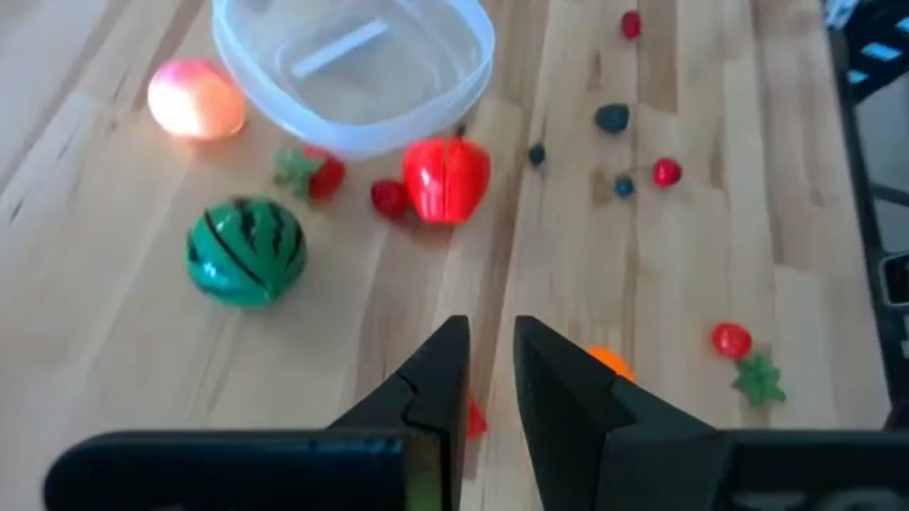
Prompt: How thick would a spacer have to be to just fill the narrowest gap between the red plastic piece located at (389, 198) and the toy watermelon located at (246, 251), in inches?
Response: 2.3

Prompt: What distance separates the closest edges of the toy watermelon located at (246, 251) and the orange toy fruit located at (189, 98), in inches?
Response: 2.7

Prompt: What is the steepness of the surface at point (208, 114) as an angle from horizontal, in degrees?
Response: 56

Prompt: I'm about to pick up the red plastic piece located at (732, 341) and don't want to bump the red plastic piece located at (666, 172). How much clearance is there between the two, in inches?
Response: 4.4

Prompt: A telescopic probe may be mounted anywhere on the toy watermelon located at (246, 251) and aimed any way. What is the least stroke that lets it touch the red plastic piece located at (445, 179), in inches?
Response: 2.8

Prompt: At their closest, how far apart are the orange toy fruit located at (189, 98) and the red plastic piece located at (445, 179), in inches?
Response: 4.1

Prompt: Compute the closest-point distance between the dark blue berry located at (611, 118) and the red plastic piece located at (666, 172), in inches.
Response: 1.5

